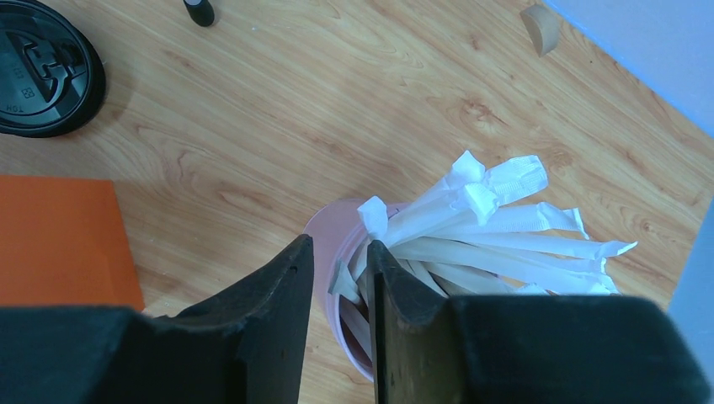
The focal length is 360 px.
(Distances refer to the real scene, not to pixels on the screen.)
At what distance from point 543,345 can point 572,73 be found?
18.80 inches

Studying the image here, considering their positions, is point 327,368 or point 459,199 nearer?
point 459,199

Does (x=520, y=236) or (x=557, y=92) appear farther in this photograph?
(x=557, y=92)

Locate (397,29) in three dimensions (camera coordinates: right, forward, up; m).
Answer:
(0.044, 0.358, 0.169)

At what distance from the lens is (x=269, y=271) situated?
0.103 metres

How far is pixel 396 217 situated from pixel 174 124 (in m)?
0.226

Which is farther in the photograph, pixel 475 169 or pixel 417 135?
pixel 417 135

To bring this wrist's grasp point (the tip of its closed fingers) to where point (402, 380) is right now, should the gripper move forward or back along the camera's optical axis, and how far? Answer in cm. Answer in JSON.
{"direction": "back", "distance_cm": 9.2}

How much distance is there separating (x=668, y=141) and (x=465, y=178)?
47.2 cm

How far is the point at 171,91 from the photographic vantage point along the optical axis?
1.004 ft

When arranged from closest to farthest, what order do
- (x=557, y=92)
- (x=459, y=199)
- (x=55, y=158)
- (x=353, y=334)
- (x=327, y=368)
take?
(x=459, y=199), (x=353, y=334), (x=55, y=158), (x=327, y=368), (x=557, y=92)

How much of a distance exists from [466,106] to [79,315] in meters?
0.390

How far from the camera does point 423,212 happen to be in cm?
16.6

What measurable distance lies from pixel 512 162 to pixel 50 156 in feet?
1.103

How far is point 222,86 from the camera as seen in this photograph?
1.040 ft

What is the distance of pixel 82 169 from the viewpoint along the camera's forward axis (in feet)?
0.955

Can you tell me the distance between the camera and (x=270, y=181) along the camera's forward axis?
0.330 m

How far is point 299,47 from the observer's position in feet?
1.093

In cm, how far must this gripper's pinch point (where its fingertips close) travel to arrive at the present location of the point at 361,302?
7.3

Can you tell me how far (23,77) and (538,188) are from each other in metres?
0.337

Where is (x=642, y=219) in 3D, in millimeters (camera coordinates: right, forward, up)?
(363, 448, -24)

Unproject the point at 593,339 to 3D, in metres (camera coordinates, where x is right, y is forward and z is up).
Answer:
(0.021, 0.032, -0.012)

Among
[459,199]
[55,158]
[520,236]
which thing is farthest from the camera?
[55,158]

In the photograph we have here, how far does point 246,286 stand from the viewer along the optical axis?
0.092 metres

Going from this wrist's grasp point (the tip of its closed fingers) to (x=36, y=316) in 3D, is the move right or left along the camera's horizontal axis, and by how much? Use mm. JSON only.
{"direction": "left", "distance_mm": 24}

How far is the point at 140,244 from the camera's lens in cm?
30.3

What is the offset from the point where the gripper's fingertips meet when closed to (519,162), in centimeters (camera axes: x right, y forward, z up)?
(7.6, 0.1, 3.3)
